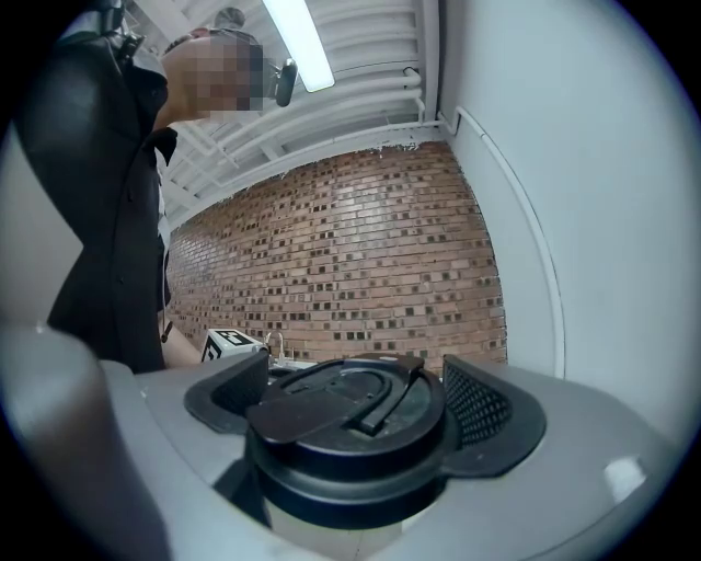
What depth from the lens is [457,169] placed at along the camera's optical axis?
100.4 centimetres

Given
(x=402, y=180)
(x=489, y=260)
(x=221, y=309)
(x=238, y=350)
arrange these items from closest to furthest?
(x=238, y=350), (x=489, y=260), (x=402, y=180), (x=221, y=309)

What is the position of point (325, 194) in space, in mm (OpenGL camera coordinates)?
(-218, 635, -1203)

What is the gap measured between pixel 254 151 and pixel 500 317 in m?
2.688

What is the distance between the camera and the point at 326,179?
4.079 ft

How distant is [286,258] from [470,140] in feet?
4.960

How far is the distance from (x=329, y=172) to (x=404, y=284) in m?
1.101

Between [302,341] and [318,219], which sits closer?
[302,341]

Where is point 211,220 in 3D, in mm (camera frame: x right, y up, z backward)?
(-1712, 668, -1584)

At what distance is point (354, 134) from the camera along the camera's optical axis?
1.117m

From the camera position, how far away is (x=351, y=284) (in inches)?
39.17

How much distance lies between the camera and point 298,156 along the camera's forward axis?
1307mm

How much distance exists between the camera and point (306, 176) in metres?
1.312

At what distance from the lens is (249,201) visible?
4.751 ft

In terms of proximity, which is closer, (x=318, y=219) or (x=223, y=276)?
(x=318, y=219)

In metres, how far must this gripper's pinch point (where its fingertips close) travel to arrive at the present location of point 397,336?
0.847

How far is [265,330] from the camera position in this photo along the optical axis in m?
1.069

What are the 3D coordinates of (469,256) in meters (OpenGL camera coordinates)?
(0.682, 0.113, -0.863)

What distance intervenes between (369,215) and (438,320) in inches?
30.67

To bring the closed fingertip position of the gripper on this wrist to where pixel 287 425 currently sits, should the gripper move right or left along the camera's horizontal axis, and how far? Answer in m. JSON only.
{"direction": "left", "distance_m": 0.018}

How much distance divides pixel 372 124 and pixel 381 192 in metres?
0.955

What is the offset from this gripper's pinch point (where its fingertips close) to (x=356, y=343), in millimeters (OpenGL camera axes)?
(22, -334, -804)

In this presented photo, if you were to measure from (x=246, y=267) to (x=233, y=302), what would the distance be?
0.317m

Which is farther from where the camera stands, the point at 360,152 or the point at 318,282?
the point at 360,152

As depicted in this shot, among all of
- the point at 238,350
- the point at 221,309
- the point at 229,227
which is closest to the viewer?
the point at 238,350

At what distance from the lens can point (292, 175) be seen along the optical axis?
136.4 cm

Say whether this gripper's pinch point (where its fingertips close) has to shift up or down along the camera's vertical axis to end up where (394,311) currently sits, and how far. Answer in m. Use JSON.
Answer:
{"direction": "down", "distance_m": 0.146}
